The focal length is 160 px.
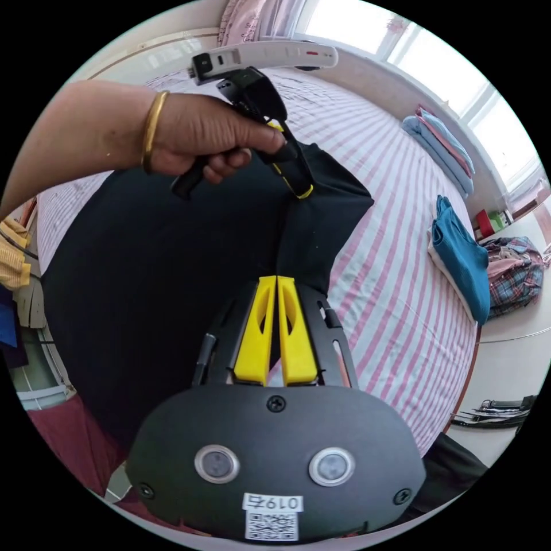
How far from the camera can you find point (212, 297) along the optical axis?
0.770ft

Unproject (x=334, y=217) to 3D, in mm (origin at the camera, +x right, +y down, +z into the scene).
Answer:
(114, -126, 301)

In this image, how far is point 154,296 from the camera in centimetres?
21.6

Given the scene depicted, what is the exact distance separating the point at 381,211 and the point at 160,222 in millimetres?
518

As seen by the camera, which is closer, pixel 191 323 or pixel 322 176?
pixel 191 323

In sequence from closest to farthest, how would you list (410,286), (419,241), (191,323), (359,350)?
1. (191,323)
2. (359,350)
3. (410,286)
4. (419,241)

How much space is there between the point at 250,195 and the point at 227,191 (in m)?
0.049

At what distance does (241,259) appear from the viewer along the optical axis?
0.850 ft

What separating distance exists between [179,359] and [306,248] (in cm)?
27.3

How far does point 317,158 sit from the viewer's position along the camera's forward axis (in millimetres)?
348

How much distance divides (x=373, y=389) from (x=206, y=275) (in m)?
0.376

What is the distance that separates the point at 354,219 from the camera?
0.309 meters

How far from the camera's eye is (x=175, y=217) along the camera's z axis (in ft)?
0.835

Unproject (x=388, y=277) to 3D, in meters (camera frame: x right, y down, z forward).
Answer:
(0.244, -0.004, 0.306)

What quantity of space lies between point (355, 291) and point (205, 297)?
0.872 feet

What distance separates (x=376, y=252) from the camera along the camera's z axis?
0.315m

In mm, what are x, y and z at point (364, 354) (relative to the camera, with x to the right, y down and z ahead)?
(161, 140, 257)

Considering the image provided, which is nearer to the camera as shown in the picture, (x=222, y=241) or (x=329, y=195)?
(x=222, y=241)

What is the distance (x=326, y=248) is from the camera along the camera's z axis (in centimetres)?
27.6

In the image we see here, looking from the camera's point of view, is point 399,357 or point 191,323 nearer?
point 191,323

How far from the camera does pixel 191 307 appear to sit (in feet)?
0.738

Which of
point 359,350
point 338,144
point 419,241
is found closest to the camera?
point 359,350

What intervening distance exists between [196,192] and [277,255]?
0.709ft
